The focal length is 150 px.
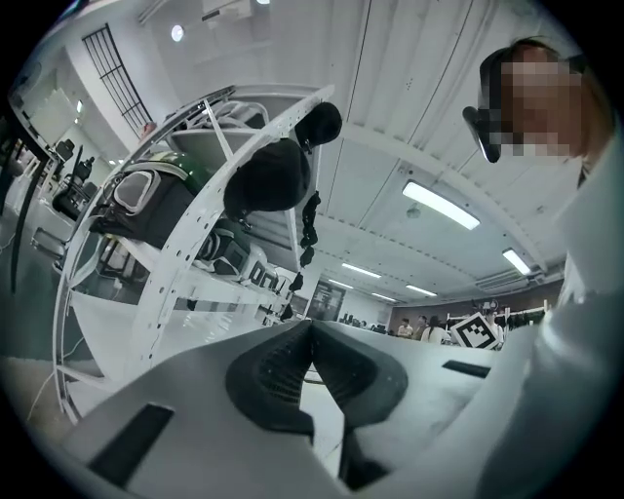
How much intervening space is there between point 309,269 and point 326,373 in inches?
179.87

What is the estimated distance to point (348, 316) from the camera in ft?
14.113

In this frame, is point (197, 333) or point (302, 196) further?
point (197, 333)

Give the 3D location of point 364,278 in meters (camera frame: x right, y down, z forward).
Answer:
(1.683, 0.952, 4.541)

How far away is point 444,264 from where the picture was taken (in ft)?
9.374

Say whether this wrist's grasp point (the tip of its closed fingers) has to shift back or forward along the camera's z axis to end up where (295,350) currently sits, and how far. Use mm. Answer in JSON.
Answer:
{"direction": "back", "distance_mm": 25}

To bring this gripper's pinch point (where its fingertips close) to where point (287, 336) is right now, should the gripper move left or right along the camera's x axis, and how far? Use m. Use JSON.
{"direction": "left", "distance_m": 0.023}

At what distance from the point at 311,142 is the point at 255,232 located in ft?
2.749

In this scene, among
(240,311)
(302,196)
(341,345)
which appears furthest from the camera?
(240,311)

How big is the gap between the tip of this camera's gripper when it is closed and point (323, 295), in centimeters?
458.2

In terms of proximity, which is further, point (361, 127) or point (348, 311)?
point (348, 311)

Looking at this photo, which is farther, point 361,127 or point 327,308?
point 327,308

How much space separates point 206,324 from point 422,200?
2422 mm

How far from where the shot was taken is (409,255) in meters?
3.119

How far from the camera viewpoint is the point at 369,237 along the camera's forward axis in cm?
310.6

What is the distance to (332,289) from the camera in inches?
177.36

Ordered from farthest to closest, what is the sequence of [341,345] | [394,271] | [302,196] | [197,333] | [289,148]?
[394,271], [197,333], [302,196], [289,148], [341,345]

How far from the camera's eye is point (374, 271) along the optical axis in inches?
175.29

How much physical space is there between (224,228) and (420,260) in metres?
3.989

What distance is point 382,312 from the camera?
14.620ft

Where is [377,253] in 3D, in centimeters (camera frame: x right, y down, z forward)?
(168.3, 13.1, 357.1)

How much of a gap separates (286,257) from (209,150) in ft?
3.653

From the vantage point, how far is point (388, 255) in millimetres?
3472

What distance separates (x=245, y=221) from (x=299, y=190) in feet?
0.424

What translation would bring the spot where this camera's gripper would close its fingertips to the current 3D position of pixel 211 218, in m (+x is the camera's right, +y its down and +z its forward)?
(-0.180, -0.105, 0.111)

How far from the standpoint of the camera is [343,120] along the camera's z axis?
130.9cm

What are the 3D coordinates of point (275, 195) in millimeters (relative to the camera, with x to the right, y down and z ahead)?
(-71, -105, 274)
